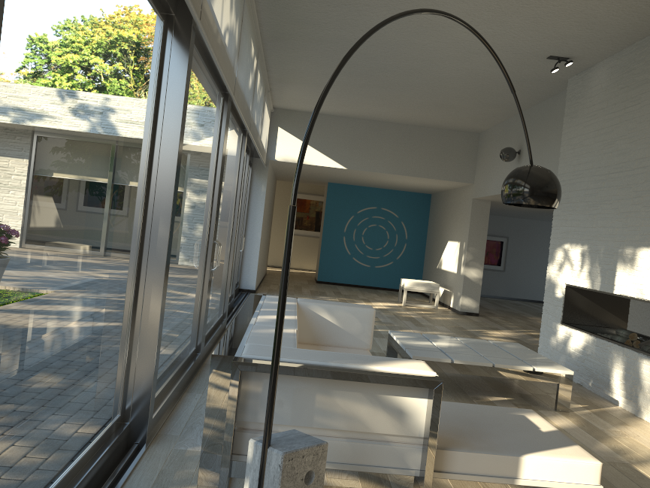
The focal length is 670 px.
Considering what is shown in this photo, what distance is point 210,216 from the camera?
16.6 ft

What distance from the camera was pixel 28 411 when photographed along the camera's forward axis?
80.0 inches

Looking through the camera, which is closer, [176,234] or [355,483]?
[355,483]

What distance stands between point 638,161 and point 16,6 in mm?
5040

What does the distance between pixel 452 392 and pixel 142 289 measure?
9.39 feet

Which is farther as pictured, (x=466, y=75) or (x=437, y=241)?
(x=437, y=241)

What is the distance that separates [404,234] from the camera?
14.5 m

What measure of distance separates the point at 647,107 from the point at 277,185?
528 inches

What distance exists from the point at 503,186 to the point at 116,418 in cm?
214

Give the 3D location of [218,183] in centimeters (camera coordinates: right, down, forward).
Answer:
(-81, -46, 509)

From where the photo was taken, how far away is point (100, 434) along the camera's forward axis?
115 inches

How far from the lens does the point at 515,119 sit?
9217 mm

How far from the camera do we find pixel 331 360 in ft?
8.37

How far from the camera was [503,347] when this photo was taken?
5.76 m

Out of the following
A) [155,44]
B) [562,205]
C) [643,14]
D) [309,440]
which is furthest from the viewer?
[562,205]

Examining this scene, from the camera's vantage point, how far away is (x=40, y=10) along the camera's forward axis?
178 centimetres

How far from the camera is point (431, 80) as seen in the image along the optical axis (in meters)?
7.85

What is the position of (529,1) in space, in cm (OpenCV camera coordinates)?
(156, -185, 501)

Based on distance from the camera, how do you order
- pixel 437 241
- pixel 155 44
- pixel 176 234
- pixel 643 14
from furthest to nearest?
pixel 437 241, pixel 643 14, pixel 176 234, pixel 155 44

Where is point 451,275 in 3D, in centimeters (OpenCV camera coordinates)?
(228, 57, 1198)

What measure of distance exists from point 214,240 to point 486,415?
2718 mm

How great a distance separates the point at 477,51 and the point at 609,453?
13.1ft

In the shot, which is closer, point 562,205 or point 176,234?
point 176,234
